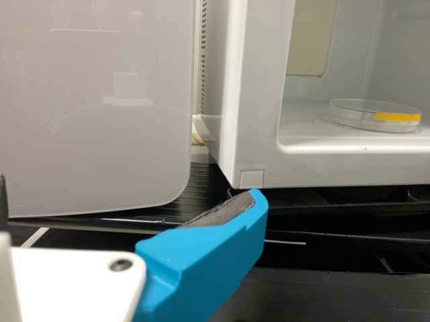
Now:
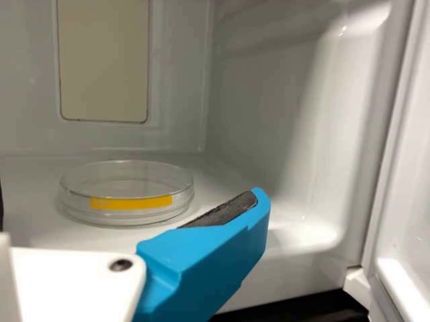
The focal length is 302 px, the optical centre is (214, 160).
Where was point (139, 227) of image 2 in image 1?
[405, 132]
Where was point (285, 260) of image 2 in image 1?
out of view
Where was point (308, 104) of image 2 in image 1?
out of view
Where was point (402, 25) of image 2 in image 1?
out of view
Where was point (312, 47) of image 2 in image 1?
out of view
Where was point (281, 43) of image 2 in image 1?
out of view
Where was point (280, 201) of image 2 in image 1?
out of view
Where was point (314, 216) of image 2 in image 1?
out of view
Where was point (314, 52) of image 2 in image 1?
out of view
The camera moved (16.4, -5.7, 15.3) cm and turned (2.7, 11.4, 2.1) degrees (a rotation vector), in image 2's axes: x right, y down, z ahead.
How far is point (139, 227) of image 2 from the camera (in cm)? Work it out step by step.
Same point in image 1: (405, 132)
Lens distortion: small
Without the rotation = (405, 132) rotated by (-2.7, -11.4, -2.1) degrees = (328, 143)
Parallax in x = 328 − 139 = 189 px
Pixels from centre = 328 − 214 = 114 px
Depth = (focal length × move right − pixels from centre × move ahead) ÷ parallax = (302 × 16.4 − 114 × 15.3) ÷ 189 = (4952.8 − 1744.2) ÷ 189 = 3208.6 ÷ 189 = 17.0 cm
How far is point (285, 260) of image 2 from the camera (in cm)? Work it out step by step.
Same point in image 1: out of view, so can't triangulate
Depth ≈ 16.2 cm
